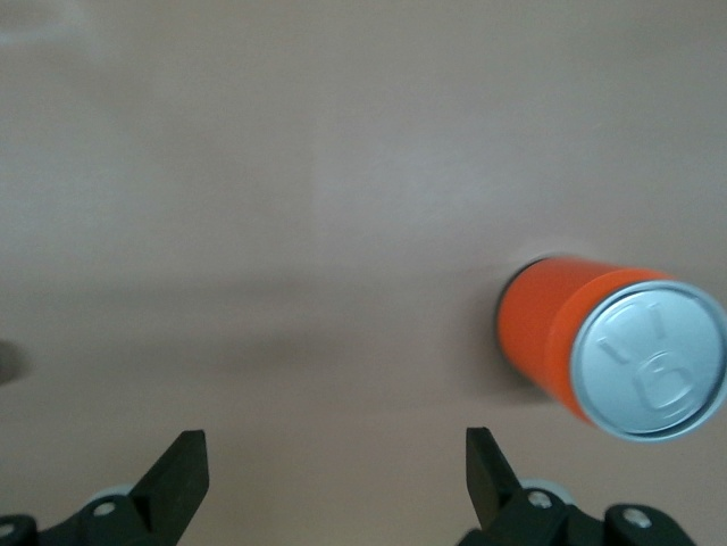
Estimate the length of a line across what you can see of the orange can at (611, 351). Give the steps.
Actual size ≈ 16.7 cm
Endpoints: (599, 426), (625, 267)
Size in pixels = √((625 − 599)² + (426 − 267)²) = 161 px
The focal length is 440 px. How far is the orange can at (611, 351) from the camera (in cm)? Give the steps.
Distance from the camera = focal length × actual size / size in pixels = 440 × 16.7 / 161 = 45.6 cm
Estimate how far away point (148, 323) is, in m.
0.612
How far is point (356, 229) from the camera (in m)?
0.601
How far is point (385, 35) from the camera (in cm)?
56.6
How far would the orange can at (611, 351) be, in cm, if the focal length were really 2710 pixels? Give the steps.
Distance from the camera = focal length × actual size / size in pixels = 2710 × 16.7 / 161 = 281.1 cm
